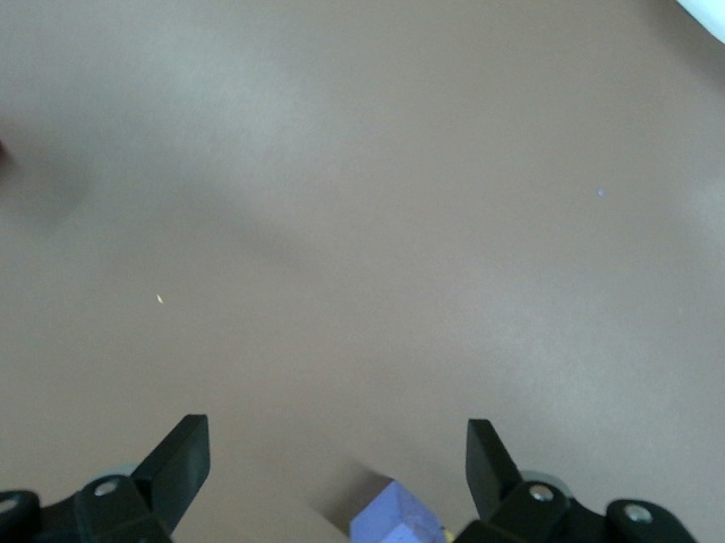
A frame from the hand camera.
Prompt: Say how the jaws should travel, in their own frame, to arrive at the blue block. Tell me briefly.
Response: Approximately 0.03 m right, 0.15 m down and 0.17 m forward.

